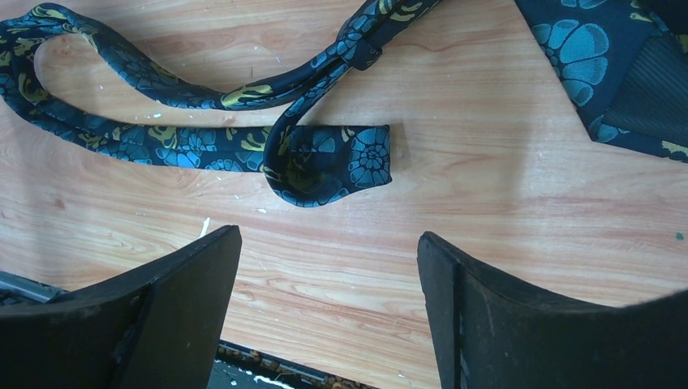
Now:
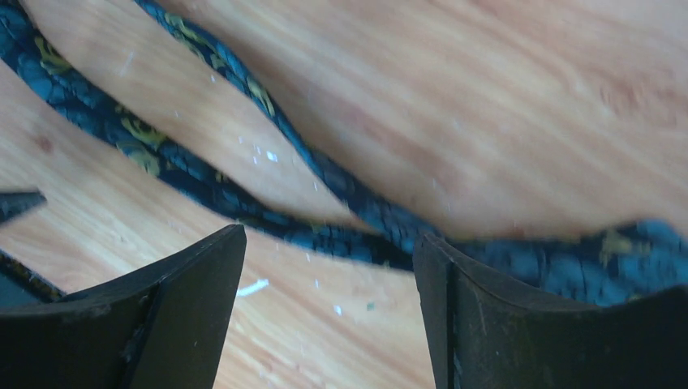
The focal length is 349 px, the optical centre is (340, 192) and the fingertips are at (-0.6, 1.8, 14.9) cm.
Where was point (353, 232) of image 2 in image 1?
[225, 137]
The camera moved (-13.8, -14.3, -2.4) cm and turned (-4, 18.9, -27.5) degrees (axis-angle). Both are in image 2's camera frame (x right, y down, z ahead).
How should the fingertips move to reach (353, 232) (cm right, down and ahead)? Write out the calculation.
Same point in image 1: (225, 137)
Lens distortion: small
Without the rotation = (225, 137) rotated by (4, -18.9, 27.5) degrees = (133, 14)
Shift in x = 133 − 353 = -220 px
Pixels from centre = 133 − 340 = -207 px
Depth = (focal length × move right − pixels from centre × move ahead) / shift = (349 × (-13.8) − (-207) × (-2.4)) / (-220) = (-4816.2 − 496.8) / (-220) = -5313 / (-220) = 24.1 cm
Right of the camera = (x − centre x) × depth / focal length = (353 − 340) × 24.1 / 349 = 0.9 cm
Down from the camera = (y − centre y) × depth / focal length = (232 − 192) × 24.1 / 349 = 2.8 cm
Offset = (right, down, depth) − fingertips = (0.9, 2.8, 24.1) − (-0.6, 1.8, 14.9) = (1.5, 1.0, 9.2) cm
Would closing now pinch that exact spot? no
